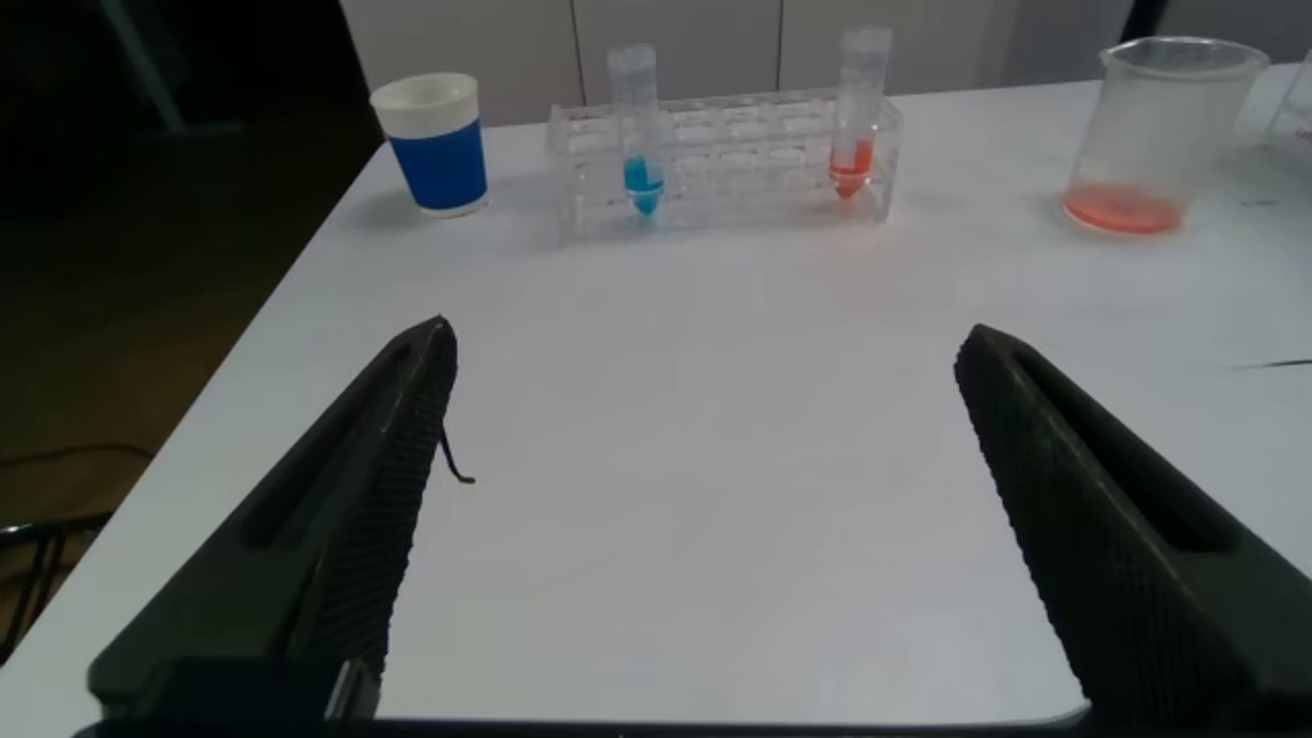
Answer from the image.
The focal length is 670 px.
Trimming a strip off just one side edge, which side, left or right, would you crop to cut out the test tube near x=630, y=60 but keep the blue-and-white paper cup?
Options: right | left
right
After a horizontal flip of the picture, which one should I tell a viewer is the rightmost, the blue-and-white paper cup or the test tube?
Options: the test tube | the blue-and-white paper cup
the blue-and-white paper cup
